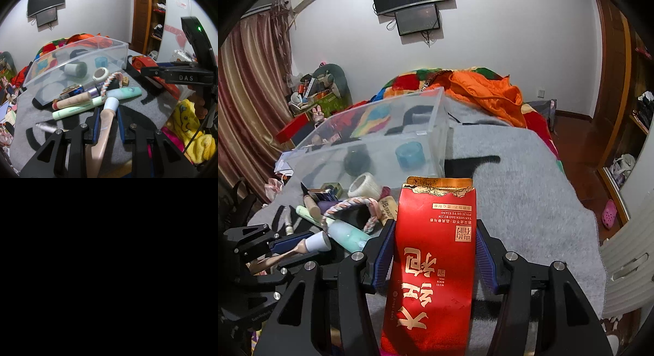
I'd like to know which is nearer the camera: the spot at <424, 156> or the spot at <431, 275>. -> Closer: the spot at <431, 275>
Using depth, how far is the orange jacket at <485, 93> from the spot at <366, 286>? -> They're about 52.6 centimeters apart.
How far does the camera sit from the orange jacket at <485, 93>? -> Around 44.0 centimeters.
What's the depth to the spot at <488, 141>? -> The camera is 23.9 centimeters from the spot at <488, 141>.
Which is at less depth: the spot at <549, 144> or the red tea packet at <433, 263>? -> The red tea packet at <433, 263> is nearer.
What's the range from the camera to the spot at <366, 286>? -> 6.1 centimeters from the camera.
From the spot at <394, 202>, how far is the red tea packet at <433, 263>? -> roughly 9.7 centimeters
